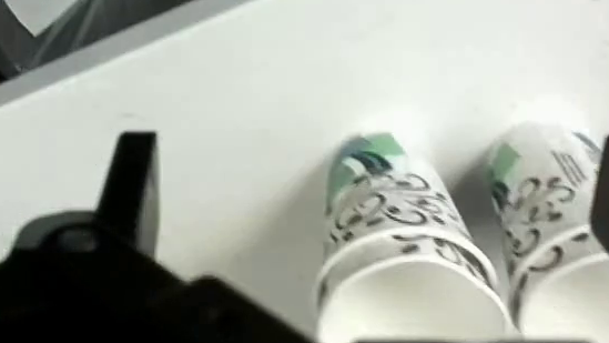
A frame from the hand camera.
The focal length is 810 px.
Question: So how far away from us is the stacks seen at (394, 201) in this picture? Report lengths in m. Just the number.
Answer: 0.409

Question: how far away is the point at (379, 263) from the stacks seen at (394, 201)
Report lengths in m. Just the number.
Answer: 0.050

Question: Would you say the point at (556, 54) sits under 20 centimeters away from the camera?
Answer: no

